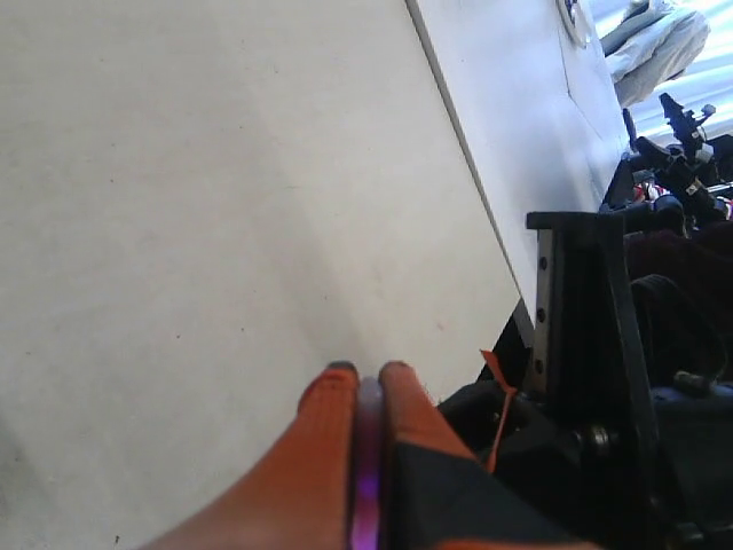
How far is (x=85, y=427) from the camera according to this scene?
29.1cm

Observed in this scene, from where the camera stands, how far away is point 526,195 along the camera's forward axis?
0.854 metres

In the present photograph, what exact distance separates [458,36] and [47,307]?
0.649 m

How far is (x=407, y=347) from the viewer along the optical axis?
21.59 inches

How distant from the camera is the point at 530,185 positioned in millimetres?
877

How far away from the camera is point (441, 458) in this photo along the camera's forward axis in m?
0.079

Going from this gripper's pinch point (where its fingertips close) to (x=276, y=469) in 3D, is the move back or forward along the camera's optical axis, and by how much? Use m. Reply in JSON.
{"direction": "back", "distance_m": 0.044}

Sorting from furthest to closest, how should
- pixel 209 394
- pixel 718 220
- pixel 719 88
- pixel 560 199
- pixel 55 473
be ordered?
pixel 719 88 → pixel 718 220 → pixel 560 199 → pixel 209 394 → pixel 55 473

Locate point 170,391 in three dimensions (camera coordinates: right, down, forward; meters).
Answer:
(-0.114, 0.083, 0.334)

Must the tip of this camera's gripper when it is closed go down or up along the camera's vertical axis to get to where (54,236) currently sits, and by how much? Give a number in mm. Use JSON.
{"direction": "up", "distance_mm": 39}

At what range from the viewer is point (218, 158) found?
0.408 m

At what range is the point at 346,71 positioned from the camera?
22.33 inches

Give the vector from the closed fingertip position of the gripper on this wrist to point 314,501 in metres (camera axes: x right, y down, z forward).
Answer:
(-0.008, -0.002, -0.052)

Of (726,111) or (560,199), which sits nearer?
(560,199)

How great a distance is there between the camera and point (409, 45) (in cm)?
69.5

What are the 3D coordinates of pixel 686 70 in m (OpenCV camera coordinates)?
(1.181, -0.656, 2.090)

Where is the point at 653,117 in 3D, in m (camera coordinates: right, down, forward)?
(1.065, -0.487, 2.100)

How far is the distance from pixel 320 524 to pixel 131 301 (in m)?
0.296

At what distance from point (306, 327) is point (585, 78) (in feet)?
3.801

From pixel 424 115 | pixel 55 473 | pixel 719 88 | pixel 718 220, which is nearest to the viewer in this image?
pixel 55 473

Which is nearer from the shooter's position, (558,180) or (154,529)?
(154,529)

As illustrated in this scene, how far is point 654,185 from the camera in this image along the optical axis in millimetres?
1263

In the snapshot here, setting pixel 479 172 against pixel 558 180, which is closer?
pixel 479 172

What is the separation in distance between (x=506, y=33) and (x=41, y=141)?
2.664 ft

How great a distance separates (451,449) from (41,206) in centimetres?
29.0

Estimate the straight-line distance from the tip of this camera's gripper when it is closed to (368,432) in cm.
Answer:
1.5
